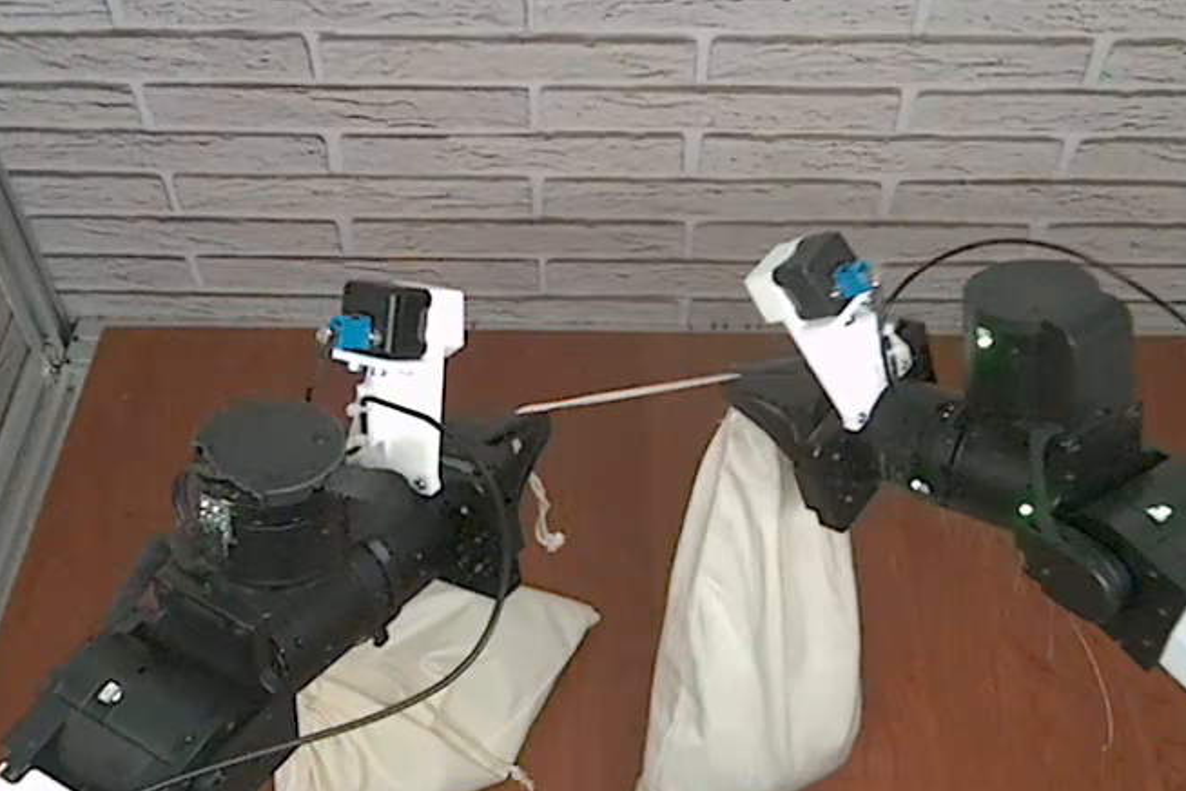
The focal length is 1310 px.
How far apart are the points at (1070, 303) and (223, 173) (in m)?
0.80
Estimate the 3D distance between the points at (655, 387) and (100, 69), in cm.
62.6
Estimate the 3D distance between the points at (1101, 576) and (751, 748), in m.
0.31
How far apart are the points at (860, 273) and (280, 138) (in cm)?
66.5
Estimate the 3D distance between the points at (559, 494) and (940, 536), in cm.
50.5
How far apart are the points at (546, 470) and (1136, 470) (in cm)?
28.4
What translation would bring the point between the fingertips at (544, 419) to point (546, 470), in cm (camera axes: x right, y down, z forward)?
0.0, 2.6, 1.1
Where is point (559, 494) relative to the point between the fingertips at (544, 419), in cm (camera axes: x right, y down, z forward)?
0.7, 3.8, 1.7
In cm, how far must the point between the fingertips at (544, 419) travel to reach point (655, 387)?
6.6
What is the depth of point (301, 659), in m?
0.53
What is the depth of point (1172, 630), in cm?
53.1
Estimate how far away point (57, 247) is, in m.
1.19
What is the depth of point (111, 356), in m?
1.23
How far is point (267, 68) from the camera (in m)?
1.06
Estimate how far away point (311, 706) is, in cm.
87.9
